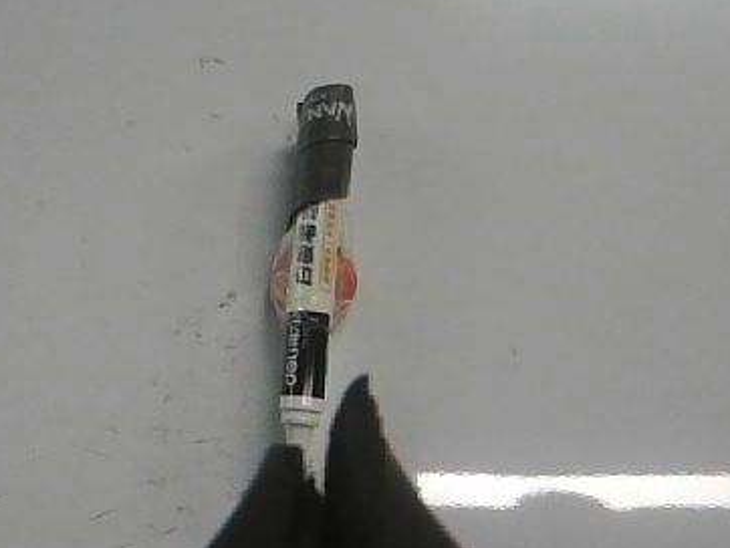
the surface at (7,97) depth estimate (meters) = 0.364
camera range to the surface at (472,186) (meters) = 0.362
d(the surface at (7,97), the surface at (452,365)) (meters) = 0.191
camera range to the surface at (27,405) (meters) = 0.336
the surface at (545,504) depth from viewpoint (meters) = 0.333
